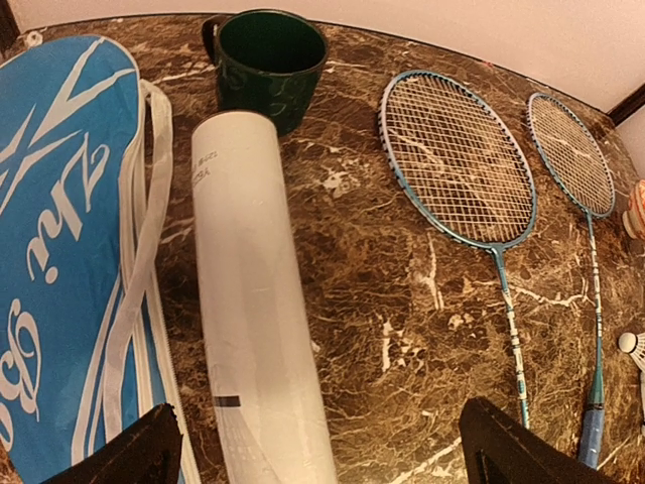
The TCP must translate sideways to align with the blue racket bag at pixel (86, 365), by 0.15 m to the left.
Relative to my fingers, the small dark cup is on my left.
The camera sees the small dark cup at a depth of 0.27 m.
